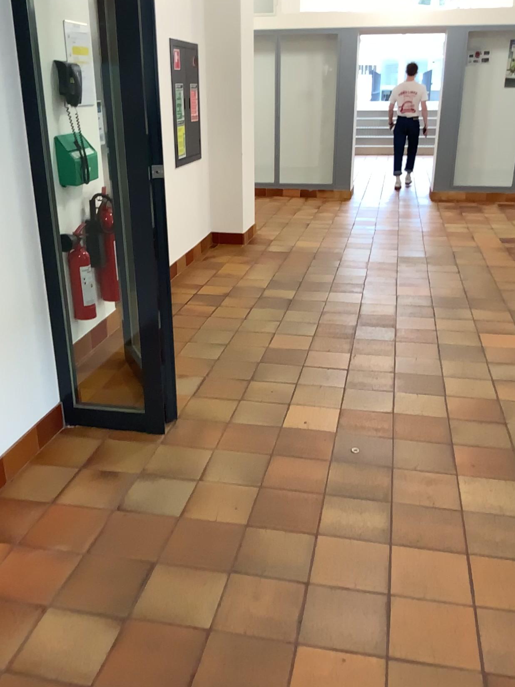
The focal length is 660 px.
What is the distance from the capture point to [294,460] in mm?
2774

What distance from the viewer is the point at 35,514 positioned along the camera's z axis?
243 cm

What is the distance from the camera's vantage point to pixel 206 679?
1749 millimetres

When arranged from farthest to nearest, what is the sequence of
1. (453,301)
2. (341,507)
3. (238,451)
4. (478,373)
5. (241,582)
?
1. (453,301)
2. (478,373)
3. (238,451)
4. (341,507)
5. (241,582)

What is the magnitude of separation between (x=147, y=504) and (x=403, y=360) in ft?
6.06

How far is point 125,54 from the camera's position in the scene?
2.46 m

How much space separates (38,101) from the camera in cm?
263

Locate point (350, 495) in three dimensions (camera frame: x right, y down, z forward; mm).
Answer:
(356, 580, 2540)

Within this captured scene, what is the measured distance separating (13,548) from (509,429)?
212cm

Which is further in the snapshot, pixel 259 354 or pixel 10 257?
pixel 259 354

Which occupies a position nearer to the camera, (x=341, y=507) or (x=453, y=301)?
(x=341, y=507)

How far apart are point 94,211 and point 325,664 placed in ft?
8.90

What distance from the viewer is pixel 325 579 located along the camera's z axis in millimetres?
2106

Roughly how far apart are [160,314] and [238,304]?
1.30 metres

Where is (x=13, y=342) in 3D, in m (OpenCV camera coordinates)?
(-0.96, 0.00, 2.61)

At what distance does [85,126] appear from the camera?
357 centimetres

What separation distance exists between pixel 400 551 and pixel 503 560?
1.08ft

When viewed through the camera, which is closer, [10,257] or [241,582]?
[241,582]

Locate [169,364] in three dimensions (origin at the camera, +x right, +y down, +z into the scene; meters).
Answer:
(-0.46, 0.11, 3.48)

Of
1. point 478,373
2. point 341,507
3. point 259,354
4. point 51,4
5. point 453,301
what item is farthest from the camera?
point 453,301

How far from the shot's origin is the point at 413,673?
1.77 meters

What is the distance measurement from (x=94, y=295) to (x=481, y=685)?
9.19ft

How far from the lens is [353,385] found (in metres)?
3.45
